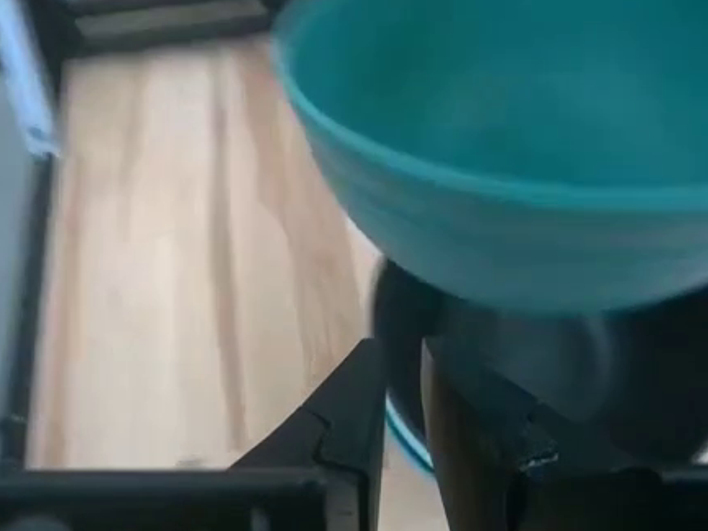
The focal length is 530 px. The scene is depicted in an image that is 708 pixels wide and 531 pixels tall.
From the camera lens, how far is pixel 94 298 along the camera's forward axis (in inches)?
15.29

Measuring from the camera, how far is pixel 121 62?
1.625 ft

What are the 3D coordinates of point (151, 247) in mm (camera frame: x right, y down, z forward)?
(-157, -14, 407)

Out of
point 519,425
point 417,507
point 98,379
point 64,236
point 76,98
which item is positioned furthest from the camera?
point 76,98

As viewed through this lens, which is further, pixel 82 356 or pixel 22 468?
pixel 82 356

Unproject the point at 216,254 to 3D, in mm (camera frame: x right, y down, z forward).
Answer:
(-105, -9, 404)

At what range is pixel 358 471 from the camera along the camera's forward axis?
0.057m

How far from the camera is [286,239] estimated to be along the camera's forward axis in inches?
16.14

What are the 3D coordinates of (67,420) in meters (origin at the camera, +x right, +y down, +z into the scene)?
(-0.191, 0.104, 0.350)

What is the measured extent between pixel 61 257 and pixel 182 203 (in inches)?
3.93

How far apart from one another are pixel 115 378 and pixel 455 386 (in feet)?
1.110

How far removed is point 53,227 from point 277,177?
0.596 feet

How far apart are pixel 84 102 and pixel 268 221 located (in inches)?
8.58

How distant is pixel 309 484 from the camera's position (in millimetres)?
34

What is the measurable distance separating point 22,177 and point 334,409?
0.468 meters

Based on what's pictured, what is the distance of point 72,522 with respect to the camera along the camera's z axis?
3.5cm

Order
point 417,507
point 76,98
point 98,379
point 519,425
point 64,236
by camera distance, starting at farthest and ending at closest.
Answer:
1. point 76,98
2. point 64,236
3. point 98,379
4. point 417,507
5. point 519,425

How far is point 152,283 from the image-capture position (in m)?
0.394

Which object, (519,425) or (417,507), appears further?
(417,507)

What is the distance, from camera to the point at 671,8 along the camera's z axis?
7.36 inches

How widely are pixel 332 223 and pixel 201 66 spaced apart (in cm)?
21.3

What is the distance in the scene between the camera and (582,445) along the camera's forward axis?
64 mm

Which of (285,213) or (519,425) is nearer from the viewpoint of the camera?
(519,425)
